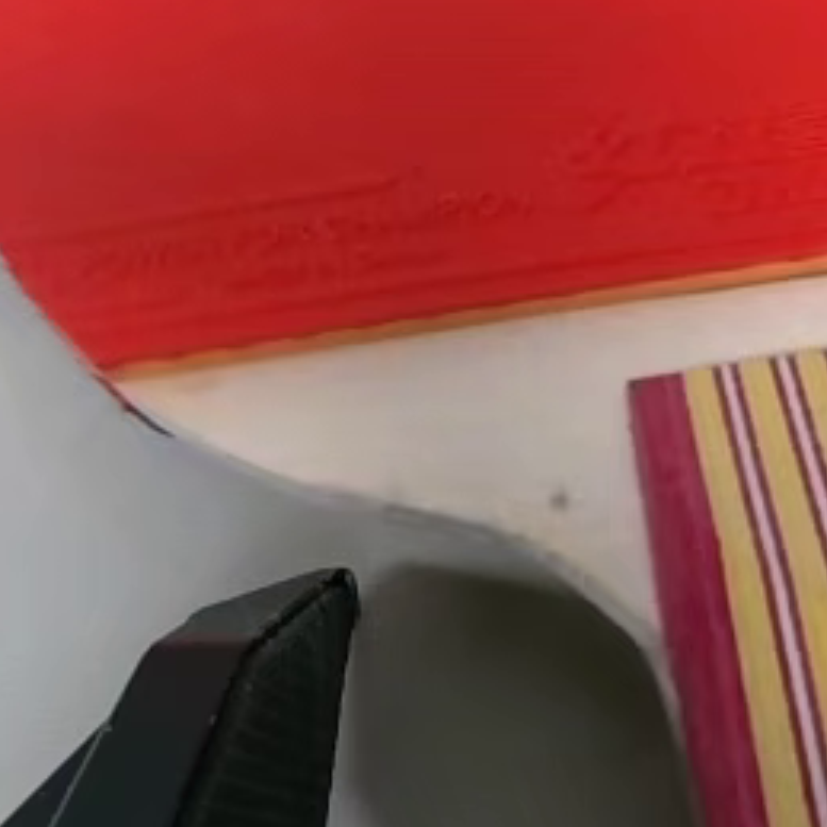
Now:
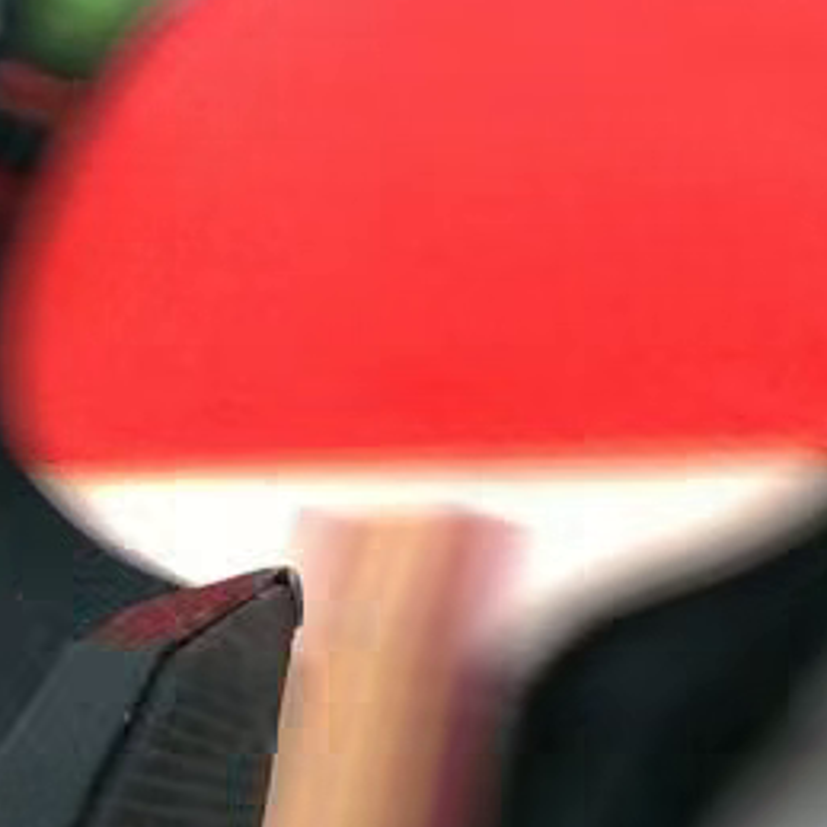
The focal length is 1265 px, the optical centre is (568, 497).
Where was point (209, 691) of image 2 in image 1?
on the gripper
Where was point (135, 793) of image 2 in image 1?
on the gripper
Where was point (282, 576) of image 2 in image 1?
on the gripper
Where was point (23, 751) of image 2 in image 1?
on the gripper
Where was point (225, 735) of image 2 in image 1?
on the gripper
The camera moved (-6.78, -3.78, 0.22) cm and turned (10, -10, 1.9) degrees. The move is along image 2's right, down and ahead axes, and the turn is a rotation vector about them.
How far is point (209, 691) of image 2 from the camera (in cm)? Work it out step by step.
Same point in image 1: it moves with the camera, so can't triangulate
Estimated depth: about 8.3 cm
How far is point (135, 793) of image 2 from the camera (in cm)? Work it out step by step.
Same point in image 1: it moves with the camera, so can't triangulate
Estimated depth: about 7.0 cm
